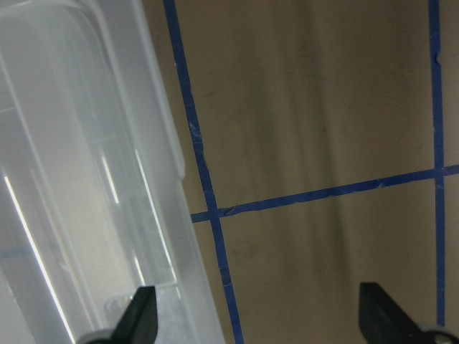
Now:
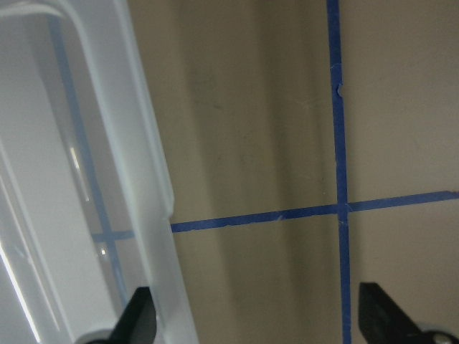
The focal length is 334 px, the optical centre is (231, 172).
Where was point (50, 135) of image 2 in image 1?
[162, 115]
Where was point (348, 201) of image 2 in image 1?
[445, 165]
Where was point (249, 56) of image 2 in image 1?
[354, 29]
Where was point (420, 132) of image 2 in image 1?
out of view
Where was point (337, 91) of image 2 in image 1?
[436, 59]
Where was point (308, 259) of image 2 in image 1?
[405, 226]
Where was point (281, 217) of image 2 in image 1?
[381, 185]
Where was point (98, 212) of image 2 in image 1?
[205, 190]
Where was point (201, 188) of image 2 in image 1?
[305, 161]
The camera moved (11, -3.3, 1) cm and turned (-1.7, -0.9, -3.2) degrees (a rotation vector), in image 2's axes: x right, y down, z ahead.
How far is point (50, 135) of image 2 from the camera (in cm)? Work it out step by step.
In image 1: (162, 115)
Lens distortion: small
Corrected for the turn = (162, 115) rotated by (1.7, 0.9, 3.2) degrees = (171, 101)
Shift in x = 171 - 50 = 121 px
Pixels from centre = 171 - 231 = -60 px
Depth = (focal length * move right - pixels from centre * move ahead) / shift = (334 * 11 - (-60) * 1) / 121 = (3674 - (-60)) / 121 = 3734 / 121 = 30.9 cm
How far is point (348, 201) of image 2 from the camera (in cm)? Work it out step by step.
In image 1: (445, 165)
Lens distortion: small
Corrected for the turn = (445, 165) rotated by (1.7, 0.9, 3.2) degrees = (453, 167)
Shift in x = 453 - 348 = 105 px
Pixels from centre = 453 - 231 = 222 px
Depth = (focal length * move right - pixels from centre * move ahead) / shift = (334 * 11 - 222 * 1) / 105 = (3674 - 222) / 105 = 3452 / 105 = 32.9 cm
